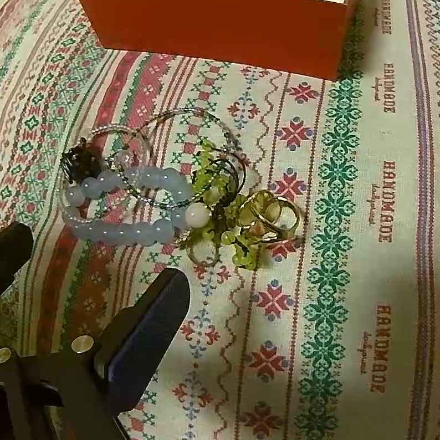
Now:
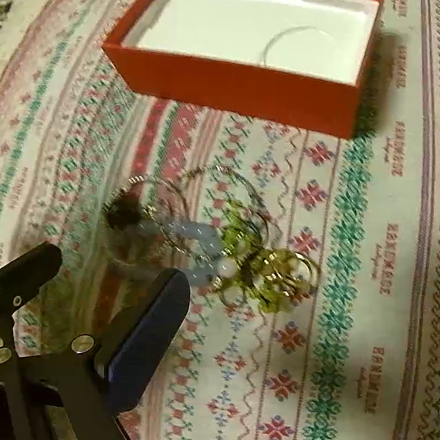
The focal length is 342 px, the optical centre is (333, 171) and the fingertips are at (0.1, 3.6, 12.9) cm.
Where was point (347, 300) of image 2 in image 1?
[341, 251]
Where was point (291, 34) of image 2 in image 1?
out of view
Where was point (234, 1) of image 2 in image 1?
out of view
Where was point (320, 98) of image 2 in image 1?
[306, 24]
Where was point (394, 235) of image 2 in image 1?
[392, 173]
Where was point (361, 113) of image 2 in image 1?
[345, 56]
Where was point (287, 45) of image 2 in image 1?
out of view
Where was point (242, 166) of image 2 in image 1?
[217, 107]
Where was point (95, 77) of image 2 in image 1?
[65, 36]
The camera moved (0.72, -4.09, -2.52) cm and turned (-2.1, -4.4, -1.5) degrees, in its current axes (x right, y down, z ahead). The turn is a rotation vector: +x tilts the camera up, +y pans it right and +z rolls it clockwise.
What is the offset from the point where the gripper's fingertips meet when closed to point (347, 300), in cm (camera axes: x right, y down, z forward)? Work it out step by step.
In image 1: (341, 251)
Lens distortion: too large to triangulate
Depth ≈ 18.2 cm
Right of the camera ≈ 0.8 cm
Down from the camera ≈ 7.2 cm
Offset = (right, down, depth) - fingertips = (0.8, 7.2, 18.2) - (0.1, 3.6, 12.9) = (0.7, 3.6, 5.3) cm
Between the fingers? no
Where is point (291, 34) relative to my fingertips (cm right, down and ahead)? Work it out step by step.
In image 1: out of view, so can't triangulate
Depth ≈ 21.4 cm
Right of the camera ≈ -2.8 cm
Down from the camera ≈ -9.2 cm
Offset = (right, down, depth) - fingertips = (-2.8, -9.2, 21.4) - (0.1, 3.6, 12.9) = (-2.9, -12.8, 8.5) cm
Between the fingers? no
